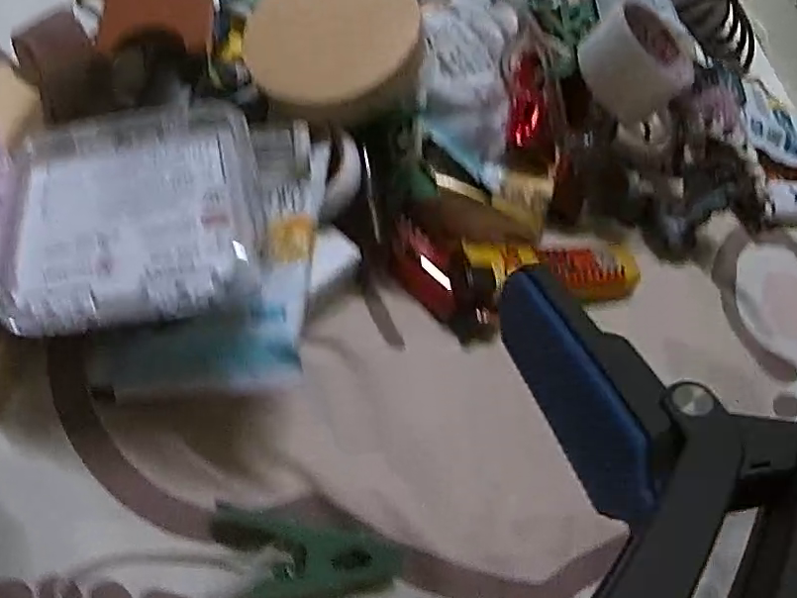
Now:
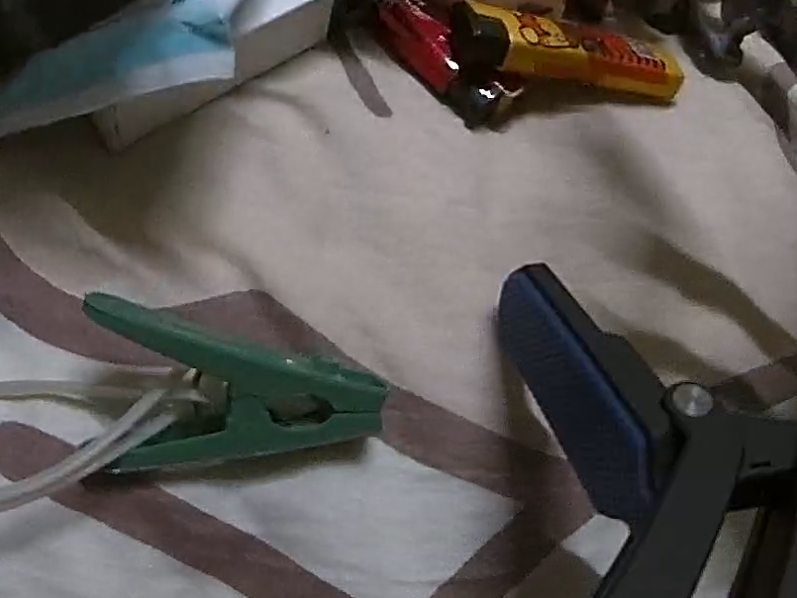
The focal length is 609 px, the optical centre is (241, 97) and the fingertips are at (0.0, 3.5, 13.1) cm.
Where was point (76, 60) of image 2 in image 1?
[180, 352]
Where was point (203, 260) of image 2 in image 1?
[277, 474]
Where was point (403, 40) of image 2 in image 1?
[413, 275]
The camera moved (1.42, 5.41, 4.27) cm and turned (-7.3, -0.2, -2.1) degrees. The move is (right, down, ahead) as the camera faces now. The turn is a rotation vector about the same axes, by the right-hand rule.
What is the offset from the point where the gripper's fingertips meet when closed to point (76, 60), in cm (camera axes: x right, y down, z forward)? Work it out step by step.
Match in image 1: (180, 352)
Lens distortion: too large to triangulate
Depth ≈ 11.3 cm
Right of the camera = (x - centre x) * depth / focal length = (76 - 241) * 11.3 / 609 = -3.1 cm
Down from the camera = (y - centre y) * depth / focal length = (60 - 97) * 11.3 / 609 = -0.7 cm
Offset = (right, down, depth) - fingertips = (-3.1, -0.7, 11.3) - (0.0, 3.5, 13.1) = (-3.1, -4.2, -1.8) cm
Between the fingers? no
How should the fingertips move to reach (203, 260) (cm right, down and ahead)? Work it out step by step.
Match in image 1: (277, 474)
Lens distortion: too large to triangulate
Depth ≈ 11.6 cm
Right of the camera = (x - centre x) * depth / focal length = (203 - 241) * 11.6 / 609 = -0.7 cm
Down from the camera = (y - centre y) * depth / focal length = (260 - 97) * 11.6 / 609 = 3.1 cm
Offset = (right, down, depth) - fingertips = (-0.7, 3.1, 11.6) - (0.0, 3.5, 13.1) = (-0.7, -0.4, -1.5) cm
Between the fingers? yes
